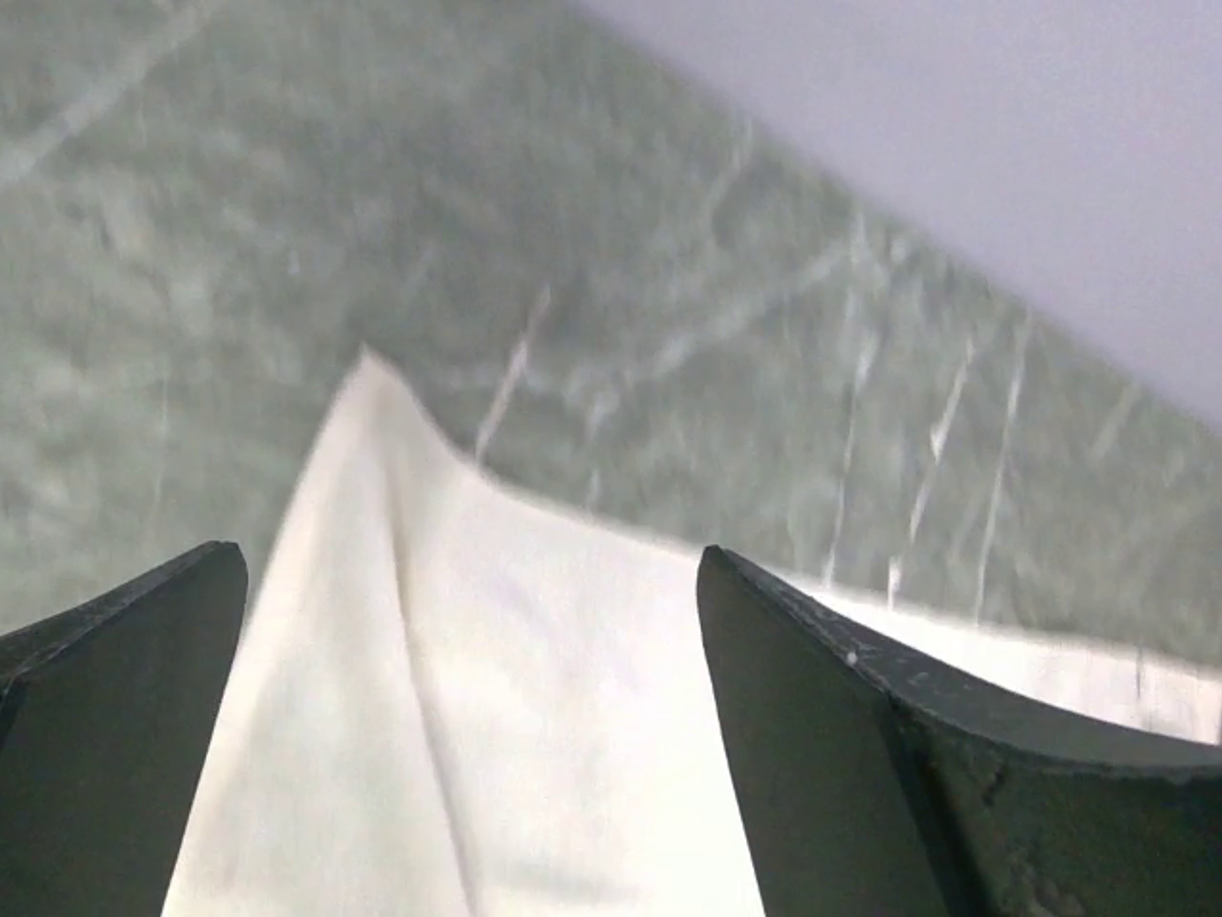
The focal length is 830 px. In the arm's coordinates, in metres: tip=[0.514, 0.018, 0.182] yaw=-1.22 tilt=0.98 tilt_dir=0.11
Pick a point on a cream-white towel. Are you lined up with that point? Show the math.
Cream-white towel: pixel (466, 765)
Going straight down, the gripper lands at: (332, 527)
Offset right in the image ≈ 0.056 m
Offset up in the image ≈ -0.095 m
Image right, in the arm's axes = (cos(yaw), sin(yaw)) = (cos(-1.22), sin(-1.22)) = (0.344, -0.939)
Image up, in the arm's axes = (-sin(yaw), cos(yaw)) = (0.939, 0.344)
Move = offset right × image right + offset up × image up = 0.056 × (0.344, -0.939) + (-0.095) × (0.939, 0.344) = (-0.070, -0.085) m
New position = tip + move = (0.514, 0.018) + (-0.070, -0.085) = (0.444, -0.067) m
Length of the move = √((-0.070)² + (-0.085)²) = 0.110 m
Lined up (within 0.02 m)? 0.110 ≥ 0.02, so no
